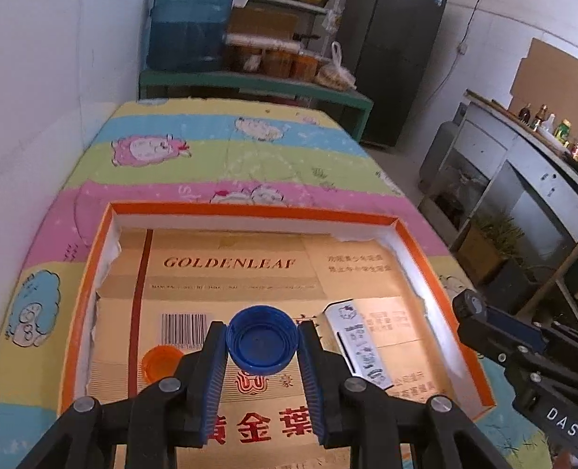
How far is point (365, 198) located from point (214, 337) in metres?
0.336

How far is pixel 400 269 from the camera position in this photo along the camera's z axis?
29.1 centimetres

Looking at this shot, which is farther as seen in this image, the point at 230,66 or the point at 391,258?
the point at 230,66

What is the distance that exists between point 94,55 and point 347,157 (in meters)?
0.475

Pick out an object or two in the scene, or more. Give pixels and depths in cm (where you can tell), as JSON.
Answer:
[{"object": "white Hello Kitty stick pack", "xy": [355, 341], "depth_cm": 19.9}, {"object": "striped cartoon cloth", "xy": [247, 147], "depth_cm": 42.7}, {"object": "white wall", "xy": [8, 114]}, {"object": "orange cap", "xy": [160, 361], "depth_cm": 15.0}, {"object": "blue bottle cap", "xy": [261, 339], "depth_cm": 12.0}, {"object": "dark fridge", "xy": [388, 49], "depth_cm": 161.3}]

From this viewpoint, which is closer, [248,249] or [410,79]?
[248,249]

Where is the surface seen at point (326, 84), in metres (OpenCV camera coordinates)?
(0.144, -0.543, 0.942)

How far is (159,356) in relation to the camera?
151mm

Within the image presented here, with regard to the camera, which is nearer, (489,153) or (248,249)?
(248,249)

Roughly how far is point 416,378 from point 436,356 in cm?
3.7

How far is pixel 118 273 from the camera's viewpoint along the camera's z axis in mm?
199

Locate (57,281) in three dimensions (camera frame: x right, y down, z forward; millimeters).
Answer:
(-191, 36, 180)

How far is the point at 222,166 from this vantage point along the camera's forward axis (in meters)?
0.368

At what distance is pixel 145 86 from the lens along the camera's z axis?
73.7cm

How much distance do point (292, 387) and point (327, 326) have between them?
0.187 ft

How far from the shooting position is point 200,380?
7.7 centimetres

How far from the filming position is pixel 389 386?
17.8cm

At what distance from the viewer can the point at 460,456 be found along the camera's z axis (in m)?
0.049
